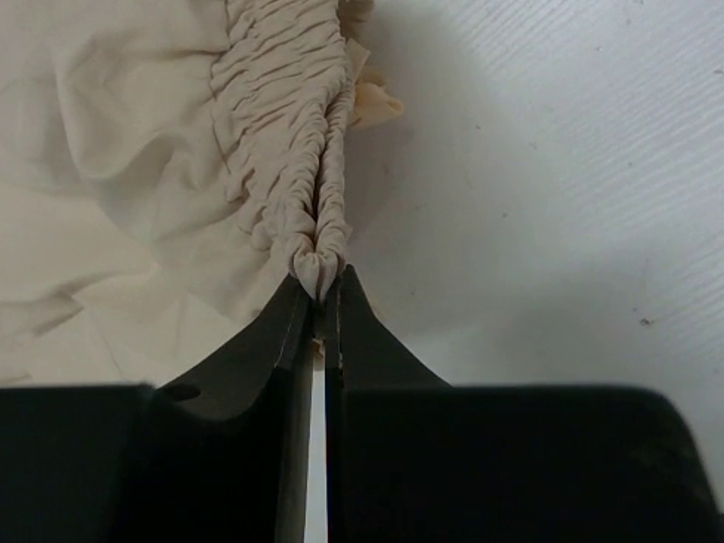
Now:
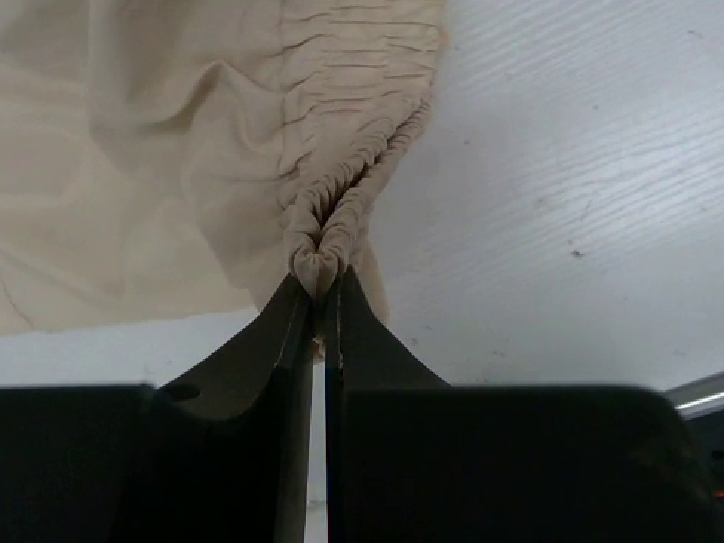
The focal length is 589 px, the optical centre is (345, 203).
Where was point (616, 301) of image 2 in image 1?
[706, 374]
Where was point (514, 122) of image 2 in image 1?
[547, 189]
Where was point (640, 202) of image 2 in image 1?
[705, 258]
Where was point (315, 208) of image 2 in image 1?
moved
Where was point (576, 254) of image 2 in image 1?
[645, 322]
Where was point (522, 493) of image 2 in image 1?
on the gripper
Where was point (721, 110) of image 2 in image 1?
out of view
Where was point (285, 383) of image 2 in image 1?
on the gripper
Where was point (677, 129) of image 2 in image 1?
out of view
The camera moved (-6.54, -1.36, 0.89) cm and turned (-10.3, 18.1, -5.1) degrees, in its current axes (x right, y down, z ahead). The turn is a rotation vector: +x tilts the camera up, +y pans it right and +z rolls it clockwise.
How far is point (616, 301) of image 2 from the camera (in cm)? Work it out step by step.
Same point in image 1: (706, 374)
Lens distortion: small
Corrected for the turn = (706, 374) rotated by (10.3, -18.1, 5.1) degrees = (468, 269)
Shift in x = 468 - 616 = -148 px
Pixels from centre = 468 - 345 = 123 px
Depth = (focal length × move right - pixels from centre × move ahead) / shift = (589 × (-6.54) - 123 × 0.89) / (-148) = (-3852.06 - 109.47) / (-148) = -3961.53 / (-148) = 26.8 cm
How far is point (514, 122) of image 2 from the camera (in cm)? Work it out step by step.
Same point in image 1: (547, 189)
Lens distortion: small
Corrected for the turn = (547, 189) rotated by (10.3, -18.1, 5.1) degrees = (360, 94)
Shift in x = 360 - 514 = -154 px
Pixels from centre = 360 - 345 = 15 px
Depth = (focal length × move right - pixels from centre × move ahead) / shift = (589 × (-6.54) - 15 × 0.89) / (-154) = (-3852.06 - 13.35) / (-154) = -3865.41 / (-154) = 25.1 cm
